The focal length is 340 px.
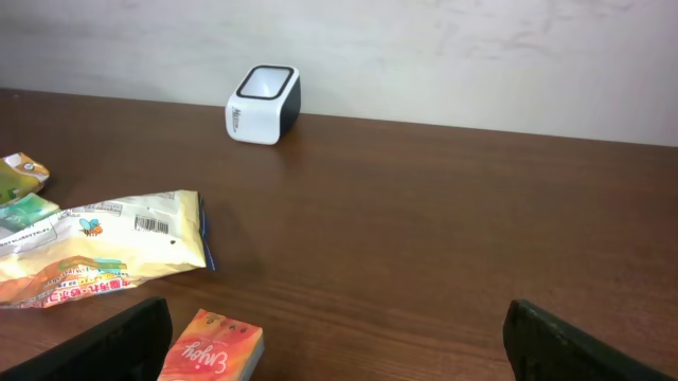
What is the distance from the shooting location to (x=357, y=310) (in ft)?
0.92

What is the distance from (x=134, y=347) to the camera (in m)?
0.08

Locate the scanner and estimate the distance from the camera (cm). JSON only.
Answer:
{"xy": [263, 105], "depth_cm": 50.5}

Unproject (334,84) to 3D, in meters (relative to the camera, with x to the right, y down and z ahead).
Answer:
(-0.003, -0.183, 0.599)

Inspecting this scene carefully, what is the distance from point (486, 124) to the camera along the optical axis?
0.57 m

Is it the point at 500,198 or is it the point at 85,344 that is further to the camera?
the point at 500,198

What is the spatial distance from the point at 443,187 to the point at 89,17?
2.338ft

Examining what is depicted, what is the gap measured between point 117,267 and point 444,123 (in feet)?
1.68

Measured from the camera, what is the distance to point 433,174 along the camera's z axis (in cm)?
45.7

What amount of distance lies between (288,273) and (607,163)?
0.47m

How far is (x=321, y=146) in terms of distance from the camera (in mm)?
524

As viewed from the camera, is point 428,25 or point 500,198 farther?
point 428,25

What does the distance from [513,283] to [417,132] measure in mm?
315

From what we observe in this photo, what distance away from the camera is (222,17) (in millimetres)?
584

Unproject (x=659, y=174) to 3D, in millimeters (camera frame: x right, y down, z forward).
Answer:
(434, -20, 457)

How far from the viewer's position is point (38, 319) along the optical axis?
0.27m

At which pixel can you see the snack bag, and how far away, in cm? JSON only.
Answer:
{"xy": [106, 254], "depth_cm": 26.2}

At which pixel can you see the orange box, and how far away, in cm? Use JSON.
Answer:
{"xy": [213, 347], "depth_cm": 21.3}

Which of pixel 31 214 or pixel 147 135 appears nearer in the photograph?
pixel 31 214

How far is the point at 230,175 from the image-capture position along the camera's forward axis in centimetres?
45.7
